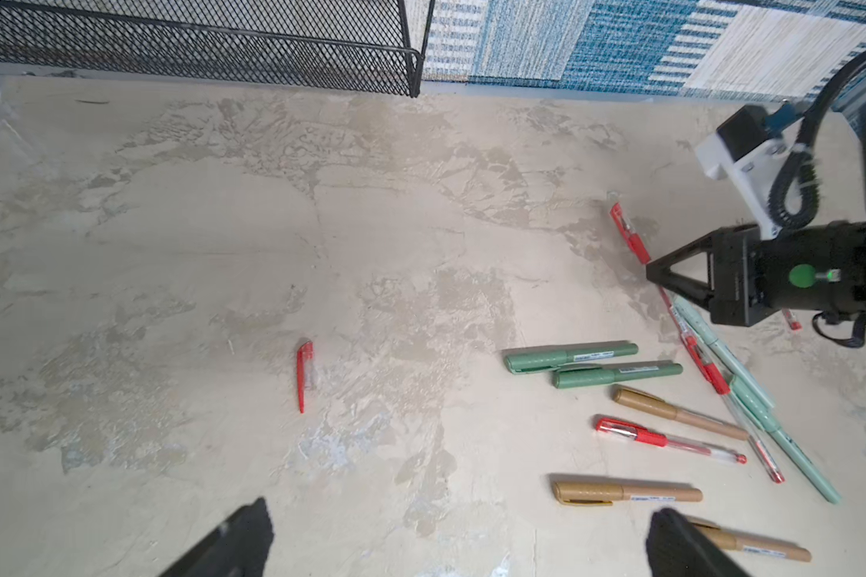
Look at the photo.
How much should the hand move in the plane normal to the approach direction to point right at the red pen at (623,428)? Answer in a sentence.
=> The sideways and vertical offset from the gripper's axis to the red pen at (623,428) is 149 millimeters to the right and 159 millimeters down.
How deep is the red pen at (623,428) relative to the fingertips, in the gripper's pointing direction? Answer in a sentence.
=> The approach depth from the fingertips to the red pen at (623,428) is about 203 millimeters.
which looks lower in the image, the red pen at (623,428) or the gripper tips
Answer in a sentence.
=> In the image, the gripper tips appear lower than the red pen at (623,428).
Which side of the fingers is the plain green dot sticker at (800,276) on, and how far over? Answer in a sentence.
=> Laterally, the plain green dot sticker at (800,276) lies away from the gripper tips by 238 millimeters to the right.
